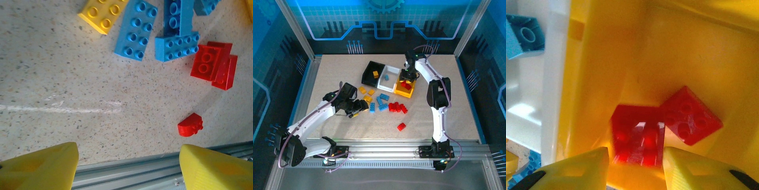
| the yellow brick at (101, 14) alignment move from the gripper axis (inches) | 1 to the left, 3 up |
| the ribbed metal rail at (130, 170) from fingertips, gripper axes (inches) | 0 to the right, 8 down, 5 forward |
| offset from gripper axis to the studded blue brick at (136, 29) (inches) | 0 to the right, 2 up |
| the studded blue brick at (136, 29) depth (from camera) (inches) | 7 |
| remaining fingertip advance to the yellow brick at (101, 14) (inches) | 4 |
